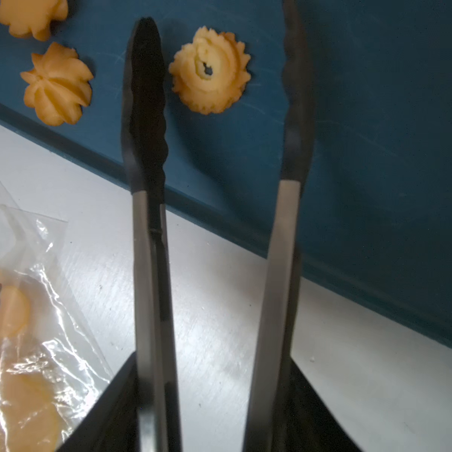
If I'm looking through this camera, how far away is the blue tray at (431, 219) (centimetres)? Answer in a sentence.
Relative to the camera, the blue tray at (431, 219) sits at a depth of 12.8 centimetres.
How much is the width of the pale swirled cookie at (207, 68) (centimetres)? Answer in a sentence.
The breadth of the pale swirled cookie at (207, 68) is about 3.9 centimetres.
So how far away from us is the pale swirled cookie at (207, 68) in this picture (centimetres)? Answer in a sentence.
The pale swirled cookie at (207, 68) is at a depth of 13.6 centimetres.
